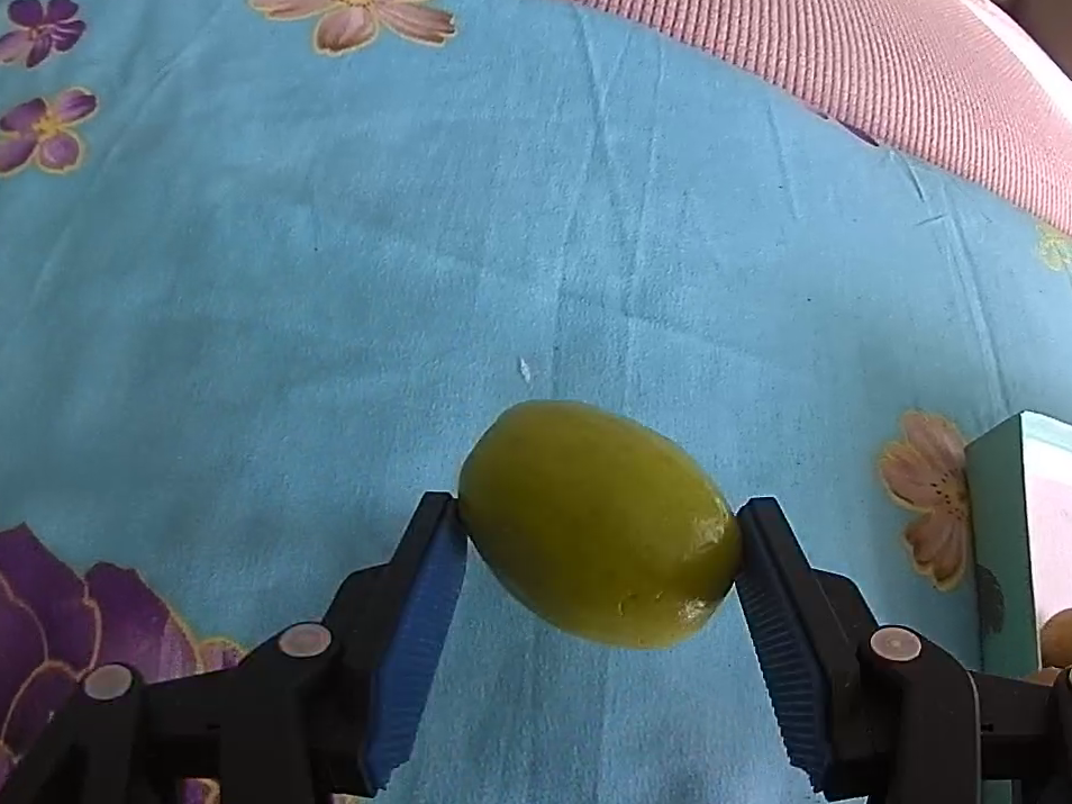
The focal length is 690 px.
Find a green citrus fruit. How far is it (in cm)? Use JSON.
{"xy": [589, 512], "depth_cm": 10.2}
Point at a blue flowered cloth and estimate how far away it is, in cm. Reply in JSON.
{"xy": [115, 263], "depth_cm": 15.7}
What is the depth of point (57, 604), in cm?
10.9
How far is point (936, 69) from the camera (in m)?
0.436
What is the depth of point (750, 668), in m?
0.163
